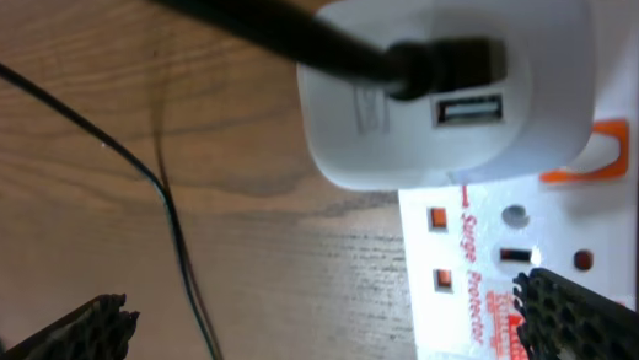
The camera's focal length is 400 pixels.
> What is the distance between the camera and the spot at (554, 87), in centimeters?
about 7.8 centimeters
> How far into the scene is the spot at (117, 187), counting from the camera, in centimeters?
about 25.4 centimeters
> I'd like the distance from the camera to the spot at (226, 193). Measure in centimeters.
about 20.8 centimeters
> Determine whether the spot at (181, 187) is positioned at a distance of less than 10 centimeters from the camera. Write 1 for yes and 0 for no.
0
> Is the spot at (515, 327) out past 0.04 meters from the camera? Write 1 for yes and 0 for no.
1
